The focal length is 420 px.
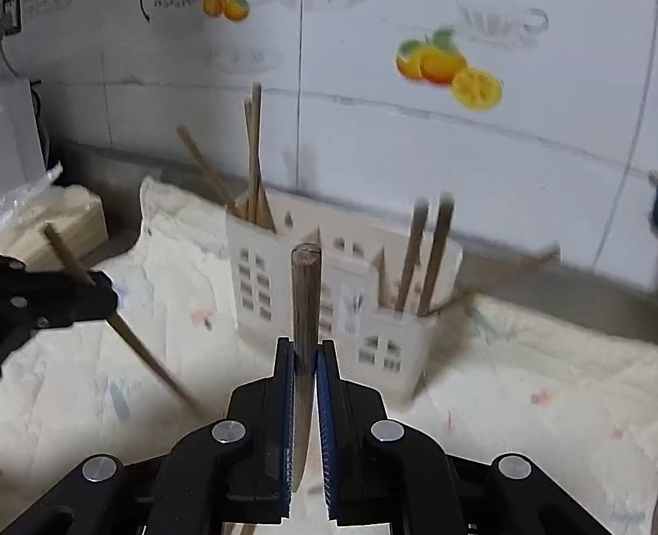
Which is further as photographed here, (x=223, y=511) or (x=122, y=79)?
(x=122, y=79)

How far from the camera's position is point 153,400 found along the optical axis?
341 millimetres

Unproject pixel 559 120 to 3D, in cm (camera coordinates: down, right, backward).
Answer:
(-12.4, 20.3, -30.5)

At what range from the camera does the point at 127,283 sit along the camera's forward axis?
1.485 ft

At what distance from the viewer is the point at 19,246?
17.34 inches

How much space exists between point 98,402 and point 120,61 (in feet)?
1.446

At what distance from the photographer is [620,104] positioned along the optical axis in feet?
0.889

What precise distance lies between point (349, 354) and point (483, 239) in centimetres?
17.5

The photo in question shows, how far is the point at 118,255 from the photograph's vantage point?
537 millimetres

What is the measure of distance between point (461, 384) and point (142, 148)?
51.0 cm

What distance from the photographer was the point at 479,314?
0.395 metres

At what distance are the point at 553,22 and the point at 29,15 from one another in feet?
2.600

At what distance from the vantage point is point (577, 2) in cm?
24.4

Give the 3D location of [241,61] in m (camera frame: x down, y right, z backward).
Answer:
(-0.223, -0.093, -0.402)

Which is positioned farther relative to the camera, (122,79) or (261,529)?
(122,79)

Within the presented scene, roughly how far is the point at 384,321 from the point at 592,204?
0.227 metres

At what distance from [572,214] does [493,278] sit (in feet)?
0.330

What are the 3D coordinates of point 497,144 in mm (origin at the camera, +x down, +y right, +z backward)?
(-109, 154, -343)

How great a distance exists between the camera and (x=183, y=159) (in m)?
0.509

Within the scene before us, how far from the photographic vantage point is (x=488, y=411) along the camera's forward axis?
35.4 cm

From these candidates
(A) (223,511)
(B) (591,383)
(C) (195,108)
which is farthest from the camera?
(C) (195,108)

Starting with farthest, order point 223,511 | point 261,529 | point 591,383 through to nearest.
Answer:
point 591,383
point 261,529
point 223,511
